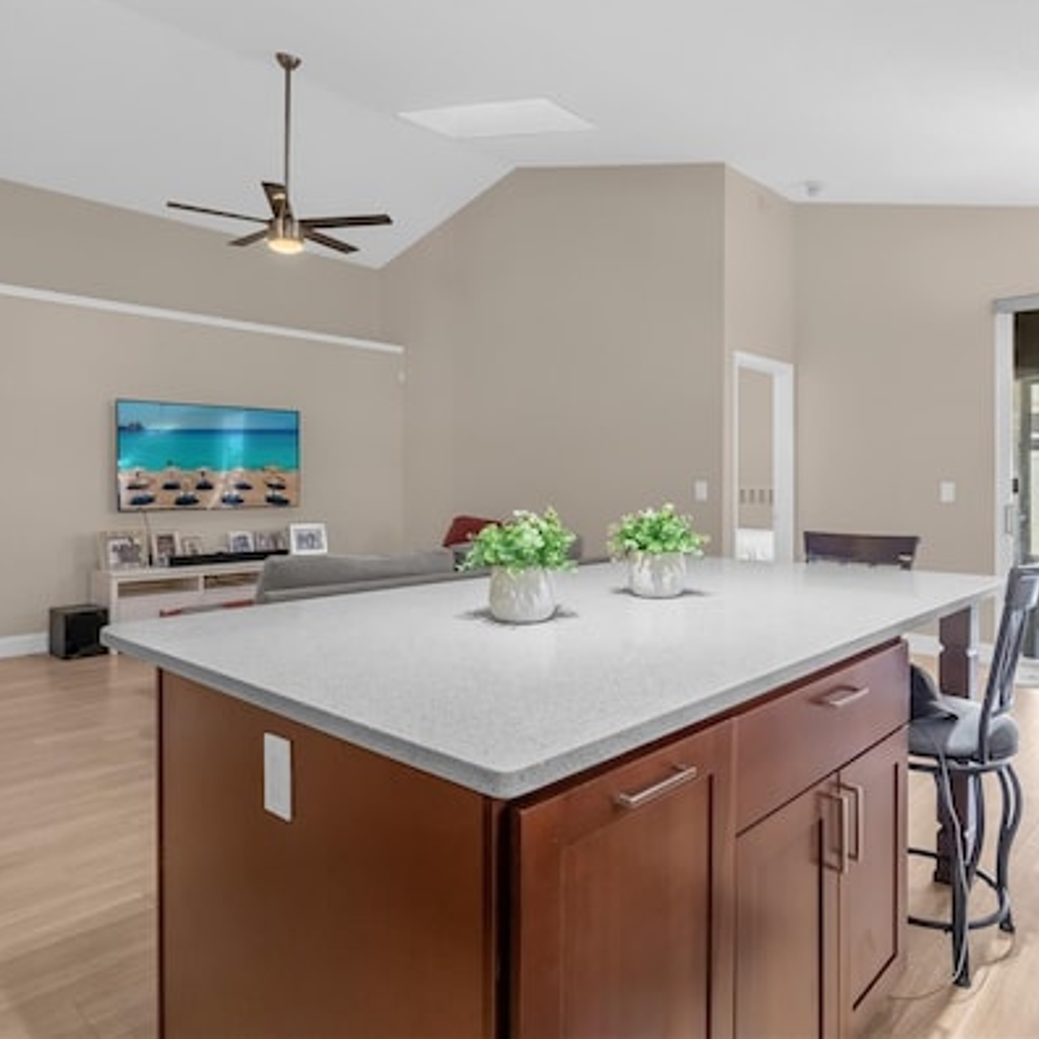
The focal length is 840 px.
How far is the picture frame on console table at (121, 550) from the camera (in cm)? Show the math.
Opposite edges: (98, 553), (149, 554)
Physical size ≈ 36.2 cm
Size in the image = √((149 - 98)² + (554 - 553)²) = 51 px
Depth = focal length × physical size / size in the image = 840 × 36.2 / 51 = 596.2 cm
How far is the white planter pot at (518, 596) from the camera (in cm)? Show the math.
Opposite edges: (488, 596), (557, 596)
Physical size ≈ 14.9 cm
Size in the image = 557 - 488 = 69 px
Depth = focal length × physical size / size in the image = 840 × 14.9 / 69 = 181.4 cm
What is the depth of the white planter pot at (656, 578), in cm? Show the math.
Opposite edges: (627, 575), (686, 575)
Physical size ≈ 15.4 cm
Size in the image = 686 - 627 = 59 px
Depth = focal length × physical size / size in the image = 840 × 15.4 / 59 = 219.3 cm
